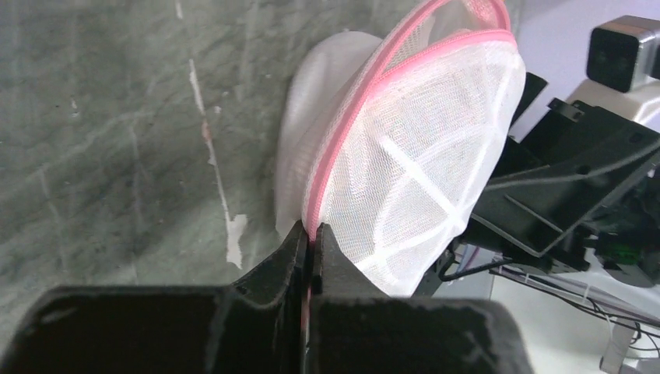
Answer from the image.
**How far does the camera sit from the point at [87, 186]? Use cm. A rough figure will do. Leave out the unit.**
13

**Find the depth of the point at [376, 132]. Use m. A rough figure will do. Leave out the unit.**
0.13

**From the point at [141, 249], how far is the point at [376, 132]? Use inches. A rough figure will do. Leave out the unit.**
5

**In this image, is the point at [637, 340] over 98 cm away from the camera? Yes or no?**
no

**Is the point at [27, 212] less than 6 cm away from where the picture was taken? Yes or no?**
no

